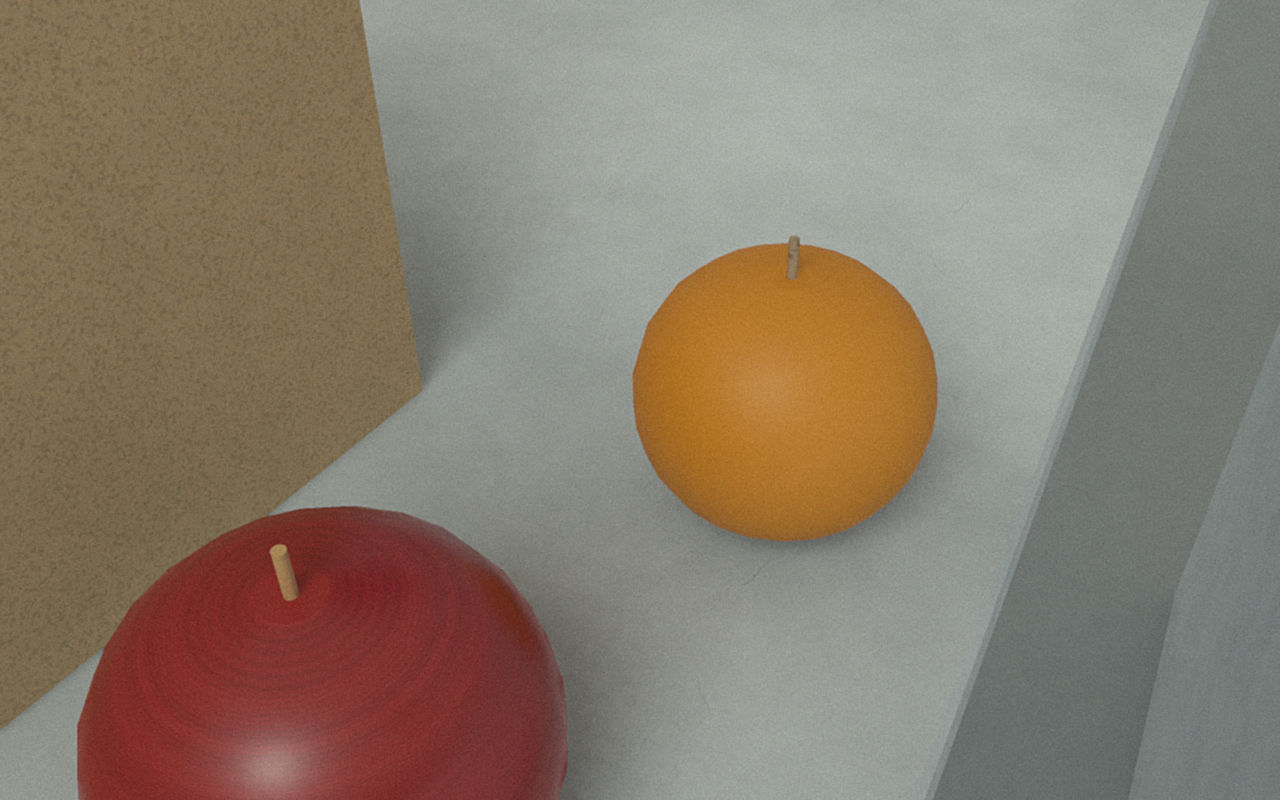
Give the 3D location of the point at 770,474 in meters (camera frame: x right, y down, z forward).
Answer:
(0.028, 0.016, 0.277)

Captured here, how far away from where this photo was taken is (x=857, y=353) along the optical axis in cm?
27.5

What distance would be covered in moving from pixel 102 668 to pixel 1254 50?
113.57 inches

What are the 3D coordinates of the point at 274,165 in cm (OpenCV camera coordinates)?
(-8.1, -5.2, 28.4)

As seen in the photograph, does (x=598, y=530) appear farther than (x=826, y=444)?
Yes

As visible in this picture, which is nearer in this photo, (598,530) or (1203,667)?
(598,530)

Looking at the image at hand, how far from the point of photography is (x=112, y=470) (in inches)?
10.88

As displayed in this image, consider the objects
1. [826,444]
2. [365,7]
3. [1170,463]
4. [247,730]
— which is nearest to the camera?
[247,730]

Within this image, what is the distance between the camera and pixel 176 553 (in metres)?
0.302

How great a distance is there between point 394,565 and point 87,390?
95 millimetres

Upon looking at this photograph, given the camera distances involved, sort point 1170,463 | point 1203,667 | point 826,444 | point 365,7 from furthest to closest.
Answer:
point 1170,463
point 1203,667
point 365,7
point 826,444

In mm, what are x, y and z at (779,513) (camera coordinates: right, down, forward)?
(31, 25, 284)

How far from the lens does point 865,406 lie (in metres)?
0.275

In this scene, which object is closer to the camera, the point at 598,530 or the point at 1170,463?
the point at 598,530

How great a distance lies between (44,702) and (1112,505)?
154.9 centimetres

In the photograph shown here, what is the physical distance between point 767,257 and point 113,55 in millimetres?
143

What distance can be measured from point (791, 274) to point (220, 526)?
151mm

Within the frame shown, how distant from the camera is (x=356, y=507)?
23.2 cm

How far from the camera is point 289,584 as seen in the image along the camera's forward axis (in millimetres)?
200

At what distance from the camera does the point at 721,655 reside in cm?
28.9

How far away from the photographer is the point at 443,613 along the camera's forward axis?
0.207m

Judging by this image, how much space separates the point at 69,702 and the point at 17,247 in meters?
0.106

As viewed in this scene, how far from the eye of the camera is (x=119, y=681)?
20.2 cm
